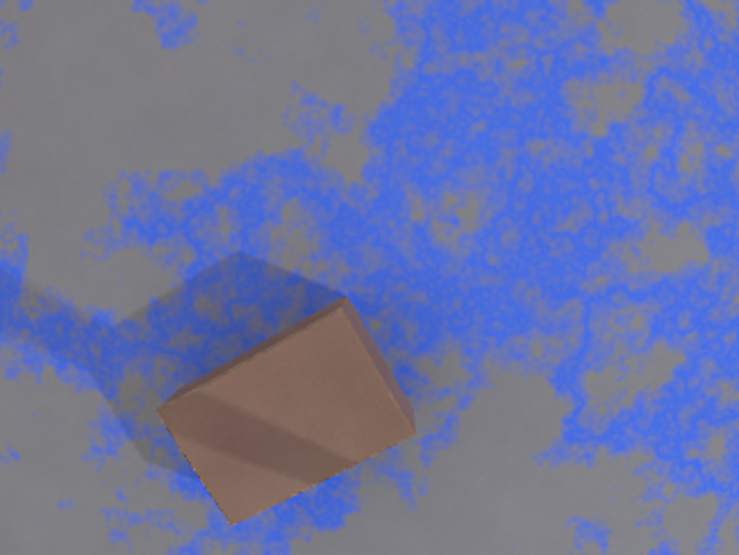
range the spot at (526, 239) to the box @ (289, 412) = 8.4cm
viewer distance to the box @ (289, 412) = 19.0cm
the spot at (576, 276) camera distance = 20.4cm
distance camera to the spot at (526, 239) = 20.3cm
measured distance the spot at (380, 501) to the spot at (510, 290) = 7.8cm
